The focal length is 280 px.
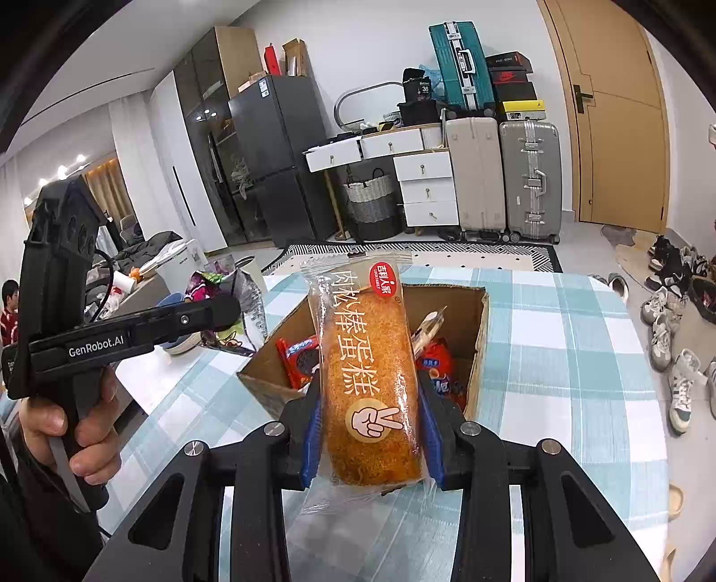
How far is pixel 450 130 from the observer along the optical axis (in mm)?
1238

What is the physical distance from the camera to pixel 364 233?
6.232 feet

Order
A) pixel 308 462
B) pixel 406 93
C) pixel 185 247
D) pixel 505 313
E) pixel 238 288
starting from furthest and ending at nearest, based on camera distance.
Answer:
pixel 406 93, pixel 185 247, pixel 505 313, pixel 238 288, pixel 308 462

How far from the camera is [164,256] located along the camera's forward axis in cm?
75.0

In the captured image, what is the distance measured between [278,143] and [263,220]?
0.81m

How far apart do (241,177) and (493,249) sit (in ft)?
6.96

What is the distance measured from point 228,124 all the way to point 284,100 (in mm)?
657

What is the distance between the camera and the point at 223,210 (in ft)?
7.81

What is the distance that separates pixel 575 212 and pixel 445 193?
1075mm

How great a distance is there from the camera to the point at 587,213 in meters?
1.48

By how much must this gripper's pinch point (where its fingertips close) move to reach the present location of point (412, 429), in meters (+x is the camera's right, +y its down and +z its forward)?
(0.014, 0.008, -0.035)

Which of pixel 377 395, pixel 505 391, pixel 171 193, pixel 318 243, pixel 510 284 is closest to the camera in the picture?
pixel 377 395

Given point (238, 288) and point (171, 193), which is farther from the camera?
point (171, 193)

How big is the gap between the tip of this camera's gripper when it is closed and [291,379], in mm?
163

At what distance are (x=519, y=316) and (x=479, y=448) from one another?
327 millimetres

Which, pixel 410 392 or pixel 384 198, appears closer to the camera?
pixel 410 392

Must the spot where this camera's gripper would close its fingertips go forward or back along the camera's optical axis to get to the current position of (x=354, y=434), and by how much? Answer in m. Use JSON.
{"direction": "back", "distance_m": 0.035}

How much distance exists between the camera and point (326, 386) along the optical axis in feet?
0.34

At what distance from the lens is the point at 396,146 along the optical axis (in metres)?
1.42

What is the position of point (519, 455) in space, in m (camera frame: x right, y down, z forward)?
(0.045, 0.045, 0.066)

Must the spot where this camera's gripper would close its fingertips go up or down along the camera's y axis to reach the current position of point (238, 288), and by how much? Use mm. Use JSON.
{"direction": "up", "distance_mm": 50}

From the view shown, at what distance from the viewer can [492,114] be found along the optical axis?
1.13 metres

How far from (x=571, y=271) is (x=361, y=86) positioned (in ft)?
6.18

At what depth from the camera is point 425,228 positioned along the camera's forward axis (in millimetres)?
1837

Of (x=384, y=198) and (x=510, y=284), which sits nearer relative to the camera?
(x=510, y=284)

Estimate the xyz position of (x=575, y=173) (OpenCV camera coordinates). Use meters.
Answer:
(1.445, -0.966, 1.369)

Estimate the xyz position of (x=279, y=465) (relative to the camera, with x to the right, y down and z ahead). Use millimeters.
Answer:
(-26, 44, 66)
